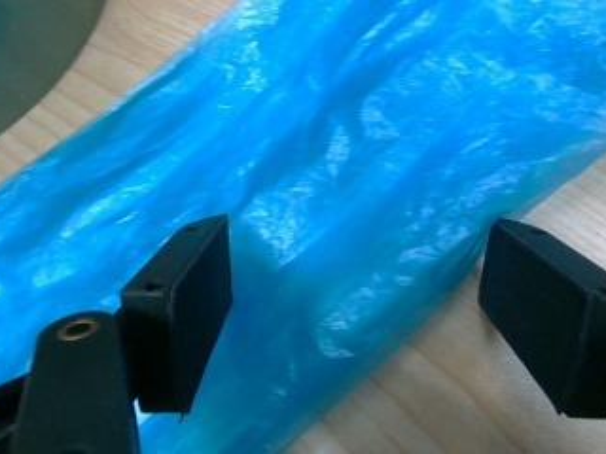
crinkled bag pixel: 370,190
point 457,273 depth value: 9.5 cm
